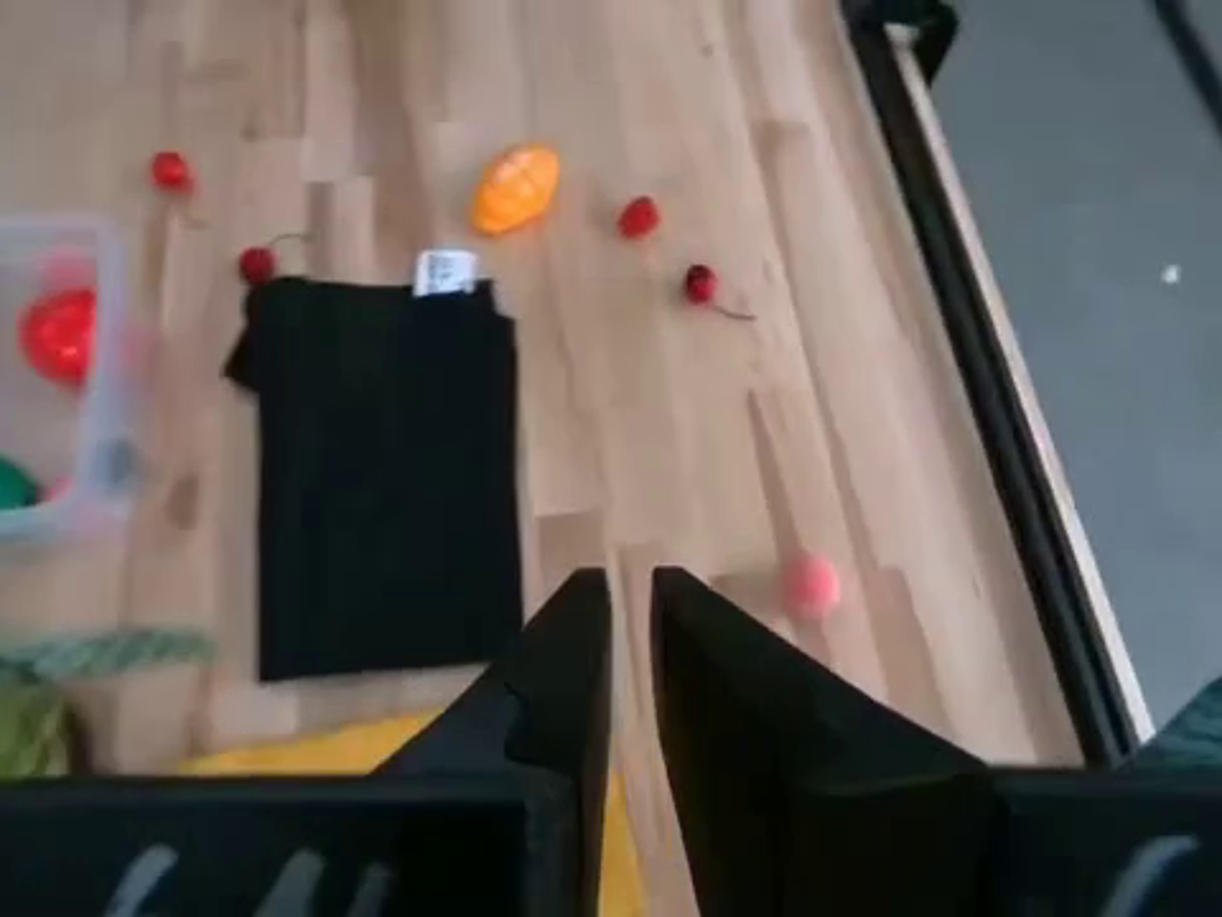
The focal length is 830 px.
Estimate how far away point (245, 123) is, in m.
0.569
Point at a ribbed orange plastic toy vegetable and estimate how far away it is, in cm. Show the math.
Location: (520, 179)
Opposite edges: (498, 233), (535, 146)
Apparent size = √((535 − 498)² + (233 − 146)²) = 95 px
Actual size ≈ 6.1 cm
Depth = focal length × actual size ÷ apparent size = 830 × 6.1 ÷ 95 = 53.3 cm
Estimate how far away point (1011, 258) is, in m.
1.604
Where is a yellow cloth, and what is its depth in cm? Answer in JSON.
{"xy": [350, 750], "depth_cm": 40.8}
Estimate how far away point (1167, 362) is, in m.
1.531
